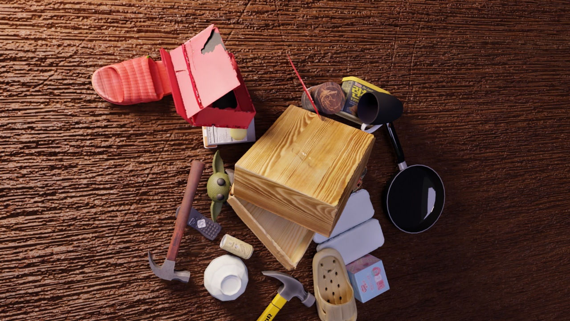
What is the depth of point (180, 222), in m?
0.985
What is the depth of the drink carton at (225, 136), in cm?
101.8
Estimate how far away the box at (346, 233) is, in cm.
116.1
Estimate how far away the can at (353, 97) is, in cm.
112.2
